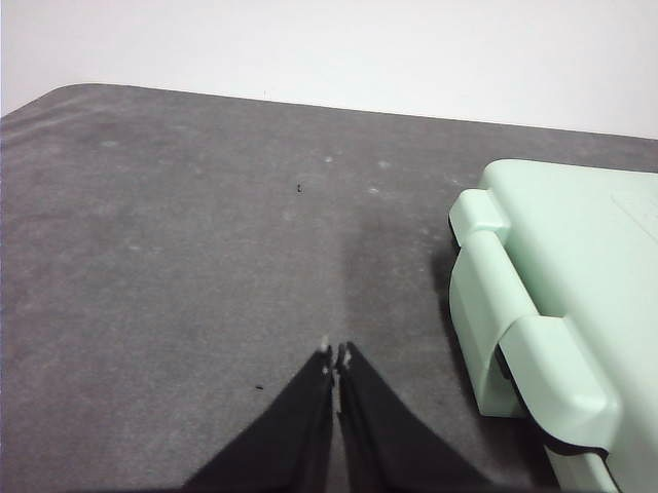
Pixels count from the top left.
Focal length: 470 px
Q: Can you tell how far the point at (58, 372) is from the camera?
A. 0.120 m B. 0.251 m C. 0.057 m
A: B
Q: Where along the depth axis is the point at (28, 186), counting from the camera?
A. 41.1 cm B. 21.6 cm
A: A
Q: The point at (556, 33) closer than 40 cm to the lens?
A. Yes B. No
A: B
